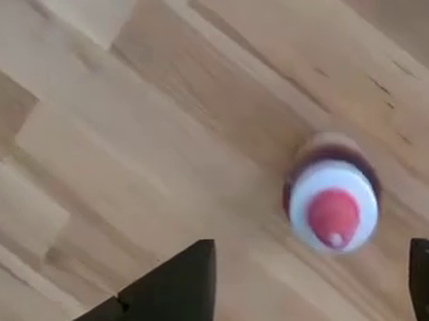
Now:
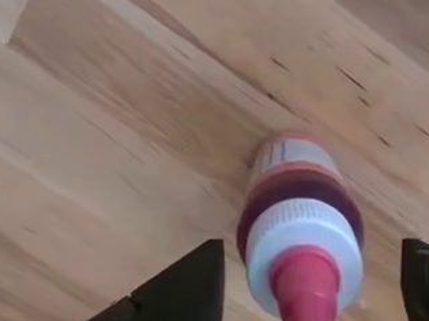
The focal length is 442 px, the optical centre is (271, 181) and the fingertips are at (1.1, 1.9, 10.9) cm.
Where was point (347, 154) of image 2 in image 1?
[374, 149]
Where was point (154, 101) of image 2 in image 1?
[219, 100]
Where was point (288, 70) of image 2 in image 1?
[328, 78]
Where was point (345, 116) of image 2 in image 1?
[374, 117]
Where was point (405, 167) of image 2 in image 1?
[423, 163]
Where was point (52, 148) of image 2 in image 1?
[133, 135]
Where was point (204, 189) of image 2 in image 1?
[254, 174]
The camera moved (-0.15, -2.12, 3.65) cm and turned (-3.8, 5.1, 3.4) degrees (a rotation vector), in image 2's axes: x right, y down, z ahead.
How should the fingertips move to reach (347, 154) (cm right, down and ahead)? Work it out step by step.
In image 1: (374, 149)
Lens distortion: small
With the camera's turn undone = (374, 149) rotated by (3.8, -5.1, -3.4) degrees = (331, 115)
Disparity in y = 115 − 154 = -39 px
Pixels from centre = 115 − 181 = -66 px
Depth = (focal length × move down − pixels from centre × move ahead) / disparity = (442 × (-2.12) − (-66) × 3.65) / (-39) = (-937.04 − (-240.9)) / (-39) = -696.14 / (-39) = 17.8 cm
Right of the camera = (x − centre x) × depth / focal length = (347 − 271) × 17.8 / 442 = 3.1 cm
Down from the camera = (y − centre y) × depth / focal length = (154 − 181) × 17.8 / 442 = -1.1 cm
Offset = (right, down, depth) − fingertips = (3.1, -1.1, 17.8) − (1.1, 1.9, 10.9) = (2.0, -3.0, 6.9) cm
Would closing now pinch that exact spot? no
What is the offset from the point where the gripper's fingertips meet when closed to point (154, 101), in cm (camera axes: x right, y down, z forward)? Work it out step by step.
In image 1: (219, 100)
Lens distortion: small
With the camera's turn undone = (219, 100) rotated by (3.8, -5.1, -3.4) degrees = (172, 72)
Disparity in y = 72 − 101 = -29 px
Pixels from centre = 72 − 181 = -109 px
Depth = (focal length × move down − pixels from centre × move ahead) / disparity = (442 × (-2.12) − (-109) × 3.65) / (-29) = (-937.04 − (-397.85)) / (-29) = -539.19 / (-29) = 18.6 cm
Right of the camera = (x − centre x) × depth / focal length = (154 − 271) × 18.6 / 442 = -4.9 cm
Down from the camera = (y − centre y) × depth / focal length = (101 − 181) × 18.6 / 442 = -3.4 cm
Offset = (right, down, depth) − fingertips = (-4.9, -3.4, 18.6) − (1.1, 1.9, 10.9) = (-6.0, -5.3, 7.7) cm
Would closing now pinch that exact spot? no
